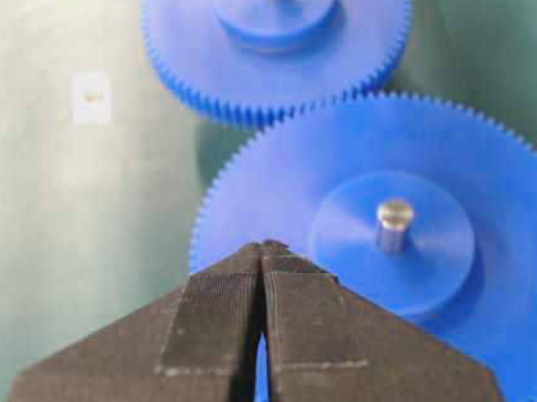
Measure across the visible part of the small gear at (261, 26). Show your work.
Real size ≈ 12.1 cm
Edge pixels: (142, 26), (410, 26)
Size in pixels = 410 − 142 = 268 px
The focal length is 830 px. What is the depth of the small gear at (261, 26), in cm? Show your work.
Depth = focal length × real size ÷ size in pixels = 830 × 12.1 ÷ 268 = 37.5 cm
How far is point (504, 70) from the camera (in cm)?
42.1
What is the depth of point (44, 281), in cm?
37.6
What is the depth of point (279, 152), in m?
0.338
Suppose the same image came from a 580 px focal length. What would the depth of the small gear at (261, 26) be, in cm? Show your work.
Depth = focal length × real size ÷ size in pixels = 580 × 12.1 ÷ 268 = 26.2 cm
